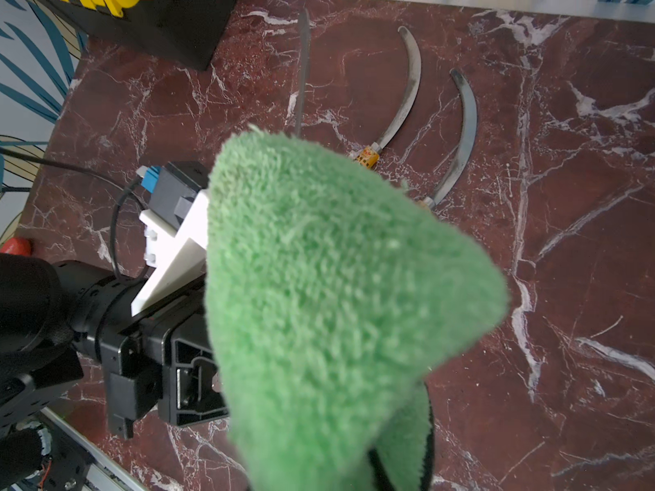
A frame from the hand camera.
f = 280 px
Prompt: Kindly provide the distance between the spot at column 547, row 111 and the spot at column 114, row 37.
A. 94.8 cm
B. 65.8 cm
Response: B. 65.8 cm

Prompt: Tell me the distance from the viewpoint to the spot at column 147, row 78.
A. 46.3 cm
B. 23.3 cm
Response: A. 46.3 cm

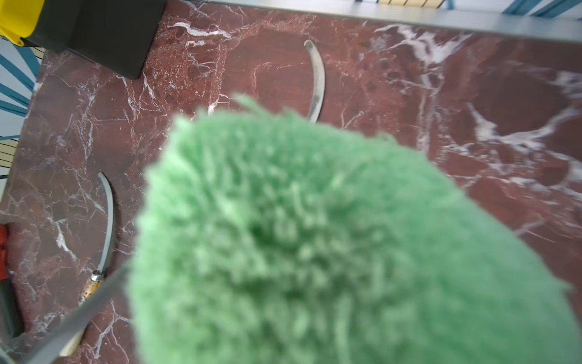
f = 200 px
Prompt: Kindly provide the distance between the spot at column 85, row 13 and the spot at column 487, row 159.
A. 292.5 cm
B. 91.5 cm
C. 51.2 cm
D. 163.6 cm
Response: C. 51.2 cm

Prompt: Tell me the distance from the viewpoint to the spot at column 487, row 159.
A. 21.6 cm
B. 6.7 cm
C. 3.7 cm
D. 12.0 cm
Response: A. 21.6 cm

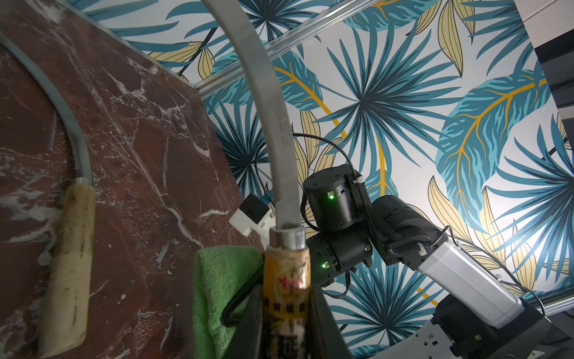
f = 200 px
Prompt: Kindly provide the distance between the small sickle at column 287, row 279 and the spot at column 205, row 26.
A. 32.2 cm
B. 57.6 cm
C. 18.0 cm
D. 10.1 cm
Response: B. 57.6 cm

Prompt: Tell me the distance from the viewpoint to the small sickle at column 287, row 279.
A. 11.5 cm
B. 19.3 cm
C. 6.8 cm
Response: C. 6.8 cm

